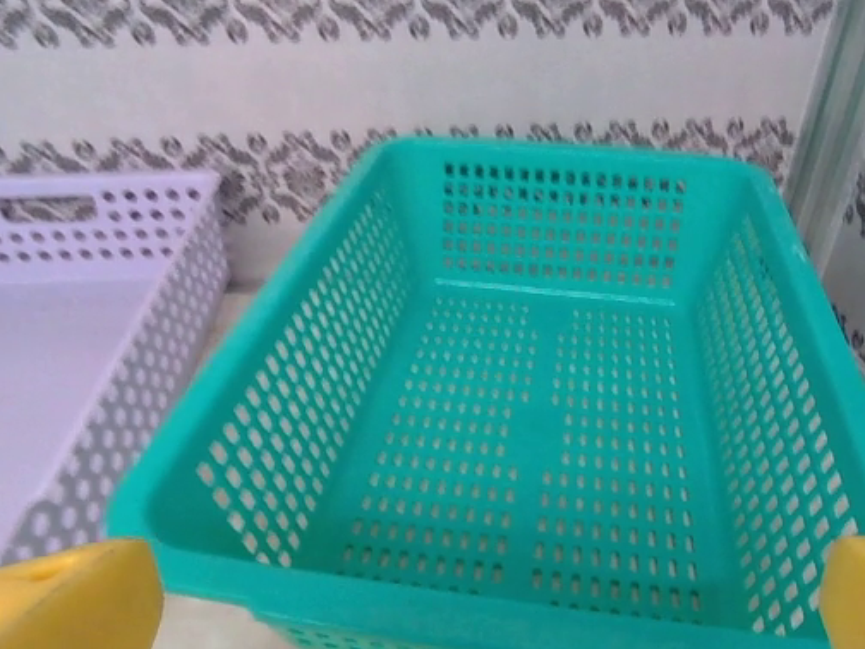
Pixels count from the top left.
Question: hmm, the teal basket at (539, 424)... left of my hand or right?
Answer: Easy: right.

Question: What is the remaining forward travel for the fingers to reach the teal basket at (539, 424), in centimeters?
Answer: 25.4 centimeters ahead.

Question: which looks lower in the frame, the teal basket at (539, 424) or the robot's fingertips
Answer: In the frame, the robot's fingertips appear lower than the teal basket at (539, 424).

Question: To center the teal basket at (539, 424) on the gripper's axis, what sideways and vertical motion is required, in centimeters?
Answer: You'd move 3.0 centimeters to the right and 15.3 centimeters down.

